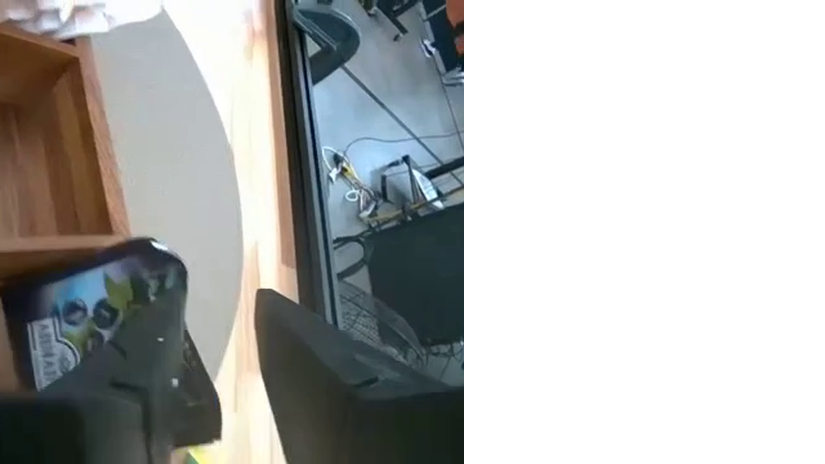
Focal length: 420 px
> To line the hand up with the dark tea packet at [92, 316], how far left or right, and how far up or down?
left: 41 mm, down: 17 mm
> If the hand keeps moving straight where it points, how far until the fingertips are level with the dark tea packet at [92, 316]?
22 mm
